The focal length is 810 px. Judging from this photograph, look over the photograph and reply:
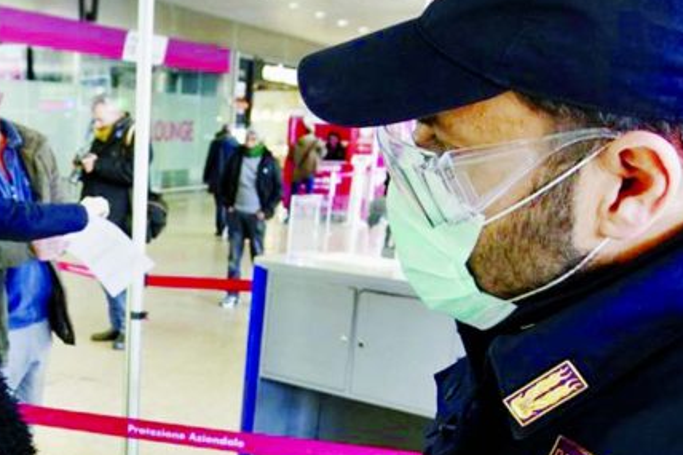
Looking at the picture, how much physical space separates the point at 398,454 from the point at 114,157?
3965 millimetres

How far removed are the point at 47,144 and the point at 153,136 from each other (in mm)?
11787

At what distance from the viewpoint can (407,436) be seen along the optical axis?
3.39 metres

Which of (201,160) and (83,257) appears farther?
(201,160)

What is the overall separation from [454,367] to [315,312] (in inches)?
82.1

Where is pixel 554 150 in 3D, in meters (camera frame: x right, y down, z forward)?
(0.20, -0.07, 0.84)

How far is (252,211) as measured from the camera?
311 inches

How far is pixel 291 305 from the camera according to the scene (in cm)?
314

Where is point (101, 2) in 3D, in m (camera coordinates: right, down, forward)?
(-3.87, -3.59, 12.98)

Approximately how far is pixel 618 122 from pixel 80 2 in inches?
504

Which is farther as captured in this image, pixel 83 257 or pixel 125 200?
pixel 125 200

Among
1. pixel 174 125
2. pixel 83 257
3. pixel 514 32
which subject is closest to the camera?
pixel 514 32

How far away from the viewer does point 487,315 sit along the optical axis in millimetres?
989

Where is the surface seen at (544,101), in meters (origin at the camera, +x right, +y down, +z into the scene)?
(0.18, -0.11, 0.82)

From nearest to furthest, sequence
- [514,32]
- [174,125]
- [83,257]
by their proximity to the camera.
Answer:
[514,32] < [83,257] < [174,125]

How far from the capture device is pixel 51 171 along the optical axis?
3.32 metres

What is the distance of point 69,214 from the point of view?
2717mm

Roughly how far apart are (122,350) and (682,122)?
17.1 ft

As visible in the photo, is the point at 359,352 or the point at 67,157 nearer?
the point at 359,352

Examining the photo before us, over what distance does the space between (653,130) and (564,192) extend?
0.10 metres

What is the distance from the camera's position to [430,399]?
293cm

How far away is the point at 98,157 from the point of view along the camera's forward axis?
18.9 feet

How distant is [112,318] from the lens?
19.2 ft
